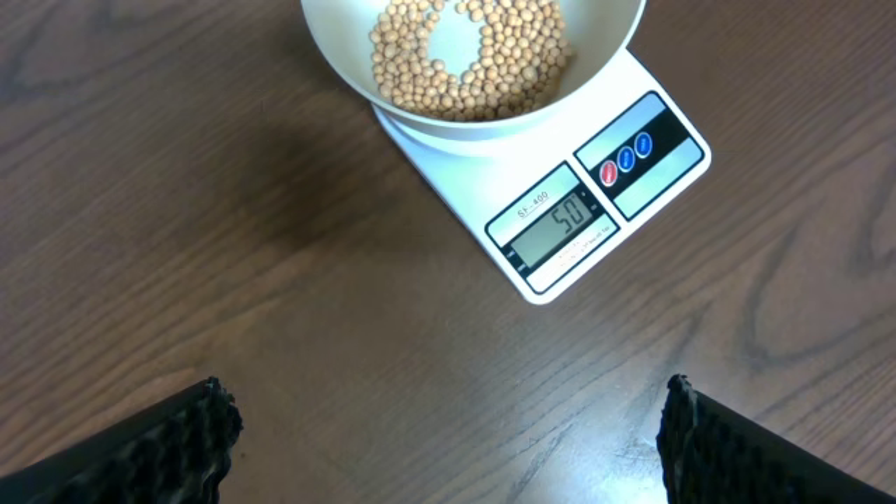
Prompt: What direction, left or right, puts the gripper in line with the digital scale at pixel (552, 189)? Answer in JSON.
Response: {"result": "right"}

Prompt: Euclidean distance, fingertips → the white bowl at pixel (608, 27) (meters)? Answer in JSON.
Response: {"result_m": 0.221}

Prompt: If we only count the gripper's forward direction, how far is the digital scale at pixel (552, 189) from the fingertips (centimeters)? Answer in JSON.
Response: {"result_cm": 20.3}

